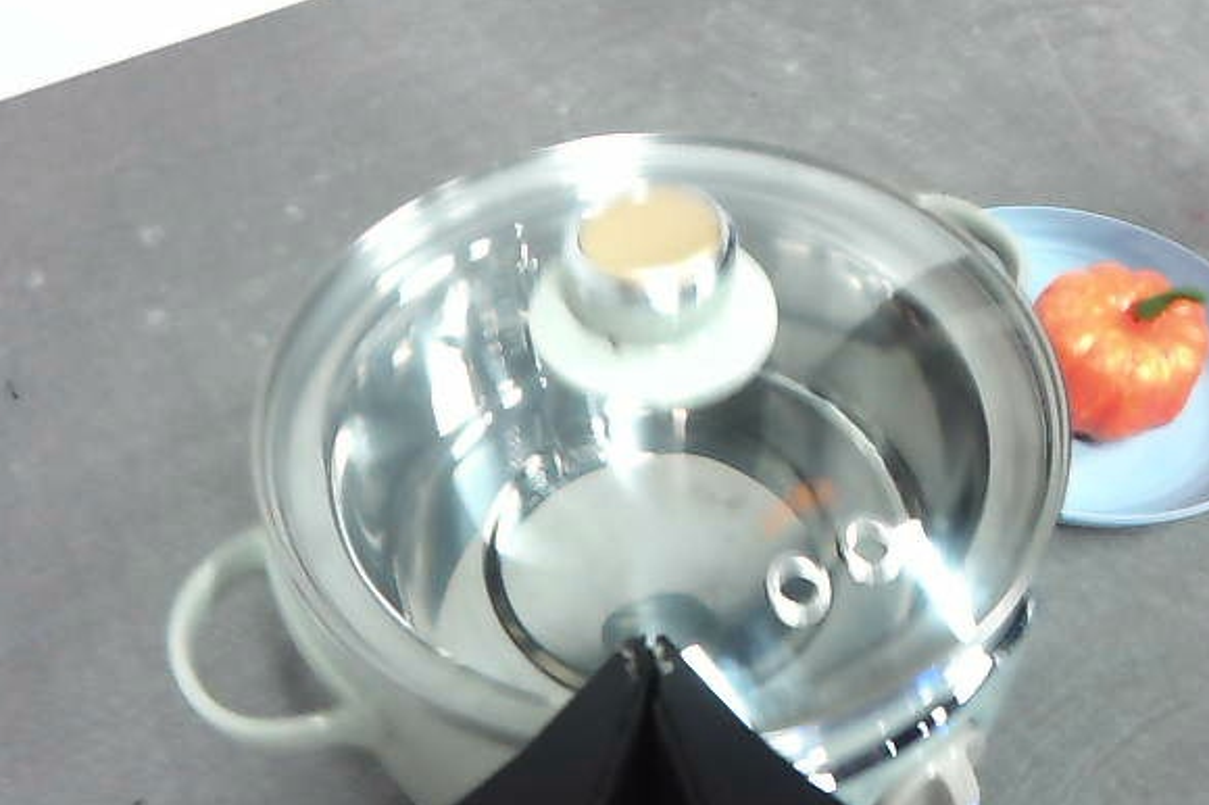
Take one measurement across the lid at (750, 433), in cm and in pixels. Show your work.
Real size ≈ 23.6 cm
Endpoints: (262, 418), (1066, 443)
Apparent size = √((1066 − 262)² + (443 − 418)²) = 804 px
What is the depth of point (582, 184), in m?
0.353
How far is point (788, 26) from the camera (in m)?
0.663
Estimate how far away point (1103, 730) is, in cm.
36.0
